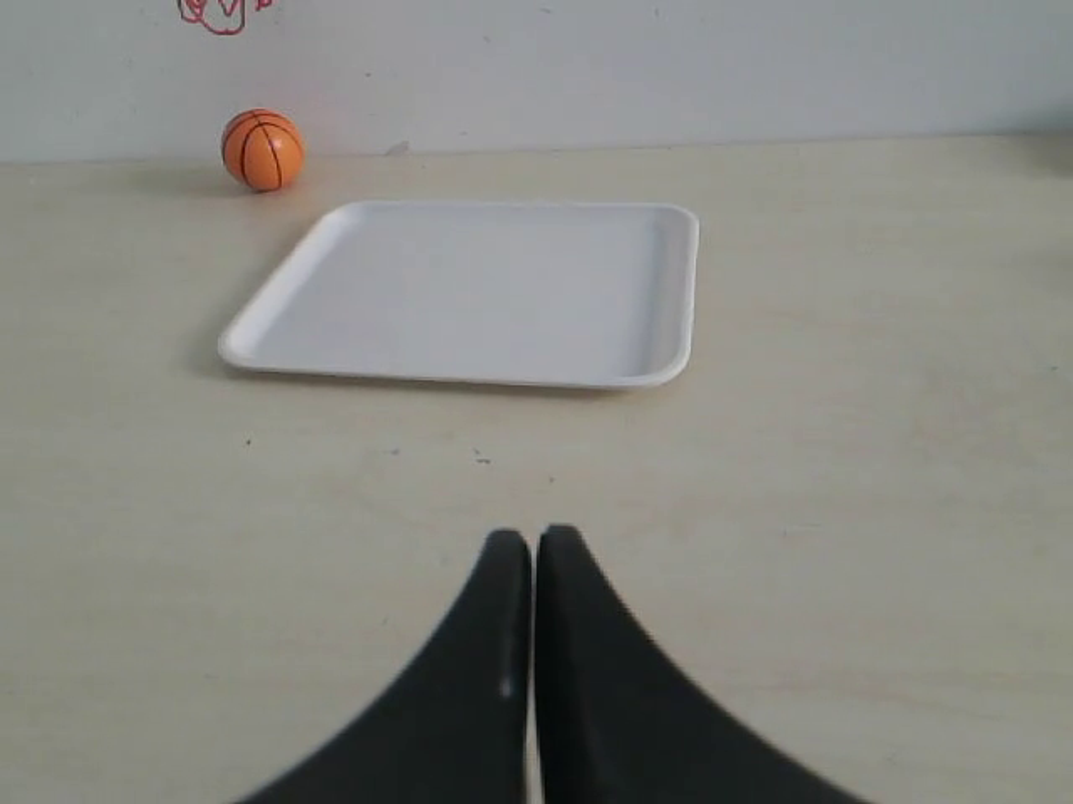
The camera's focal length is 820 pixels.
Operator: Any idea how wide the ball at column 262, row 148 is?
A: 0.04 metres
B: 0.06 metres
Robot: B
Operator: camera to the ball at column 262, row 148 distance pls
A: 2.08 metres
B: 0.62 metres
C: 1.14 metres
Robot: B
